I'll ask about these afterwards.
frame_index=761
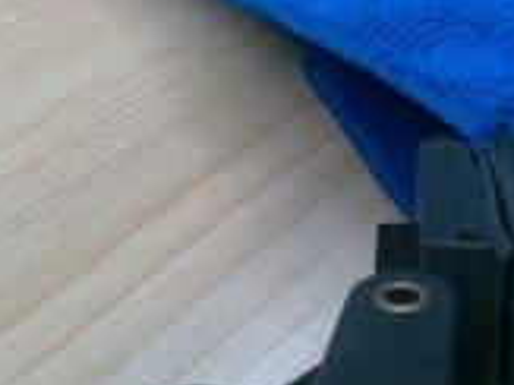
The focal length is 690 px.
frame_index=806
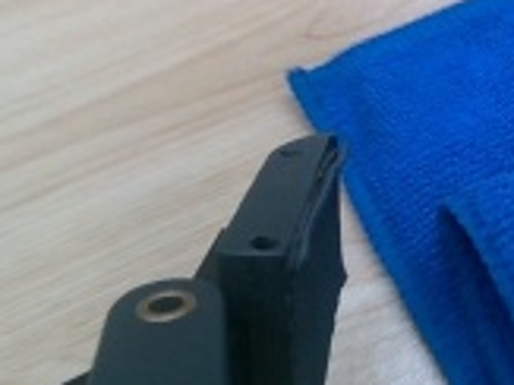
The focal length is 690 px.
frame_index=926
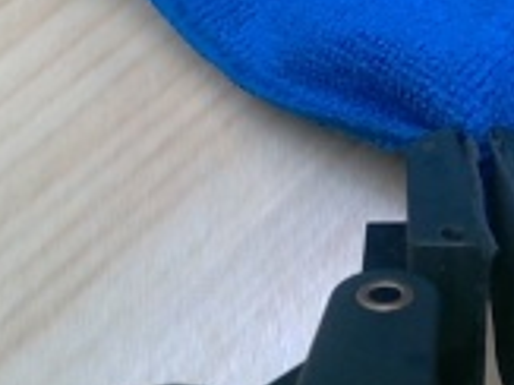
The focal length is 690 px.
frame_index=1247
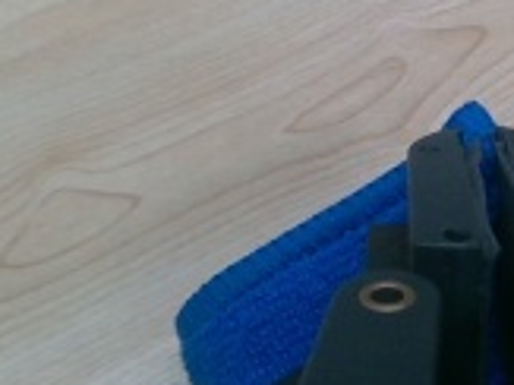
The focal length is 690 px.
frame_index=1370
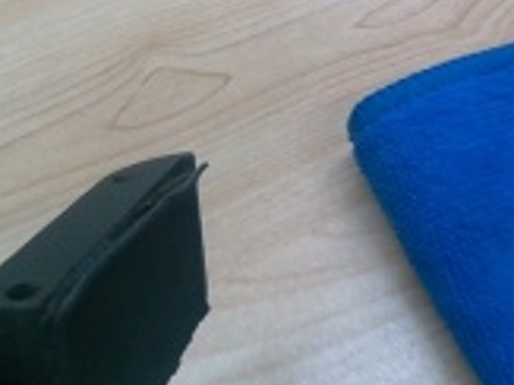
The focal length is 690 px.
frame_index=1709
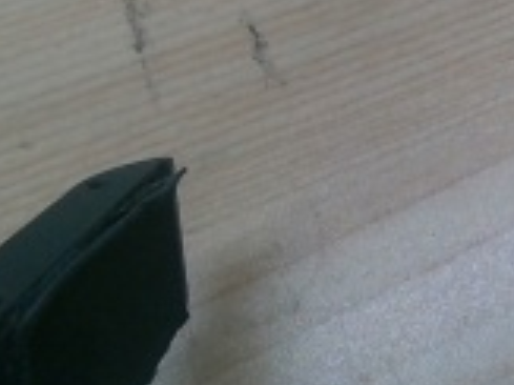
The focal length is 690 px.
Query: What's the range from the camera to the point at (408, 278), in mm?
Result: 108
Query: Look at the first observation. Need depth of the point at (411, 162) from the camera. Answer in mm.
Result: 128
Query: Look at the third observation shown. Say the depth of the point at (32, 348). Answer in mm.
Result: 135
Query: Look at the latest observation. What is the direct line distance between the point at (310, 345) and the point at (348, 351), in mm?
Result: 6
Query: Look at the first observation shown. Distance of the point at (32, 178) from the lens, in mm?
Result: 160
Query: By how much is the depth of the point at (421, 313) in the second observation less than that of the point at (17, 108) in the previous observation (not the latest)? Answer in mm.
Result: 47
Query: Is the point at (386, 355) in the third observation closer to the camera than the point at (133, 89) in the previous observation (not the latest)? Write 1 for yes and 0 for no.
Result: 1
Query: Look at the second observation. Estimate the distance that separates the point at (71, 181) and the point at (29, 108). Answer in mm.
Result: 25
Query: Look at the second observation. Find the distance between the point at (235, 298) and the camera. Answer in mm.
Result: 75
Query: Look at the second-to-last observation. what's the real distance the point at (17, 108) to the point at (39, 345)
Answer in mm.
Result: 126
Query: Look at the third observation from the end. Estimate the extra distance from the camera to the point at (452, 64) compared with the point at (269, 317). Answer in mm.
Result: 48
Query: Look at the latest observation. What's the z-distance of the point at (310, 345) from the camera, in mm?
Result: 107
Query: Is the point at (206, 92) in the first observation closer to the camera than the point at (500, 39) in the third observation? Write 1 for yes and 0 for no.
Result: 0
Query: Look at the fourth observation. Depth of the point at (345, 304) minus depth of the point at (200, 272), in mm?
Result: -84
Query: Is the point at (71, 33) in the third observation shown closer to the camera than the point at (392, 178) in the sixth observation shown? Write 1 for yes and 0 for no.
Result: 0
